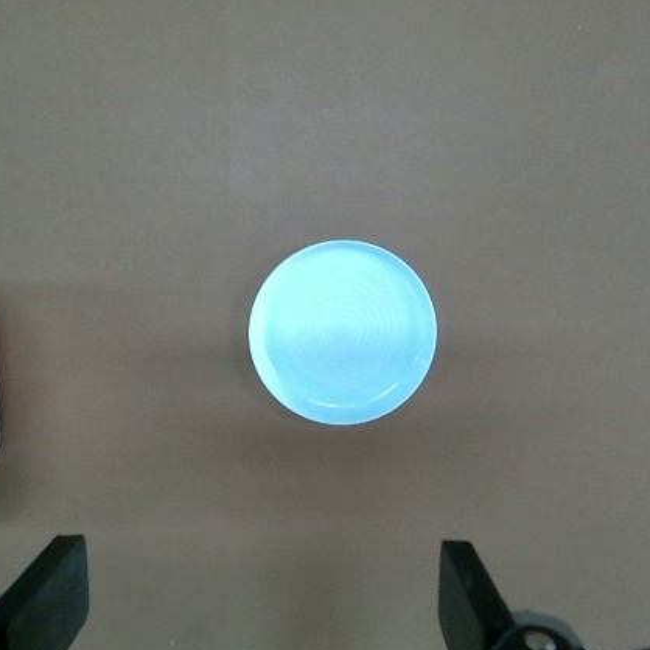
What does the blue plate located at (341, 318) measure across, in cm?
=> 18.3 cm
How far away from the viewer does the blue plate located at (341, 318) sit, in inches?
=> 23.7 in
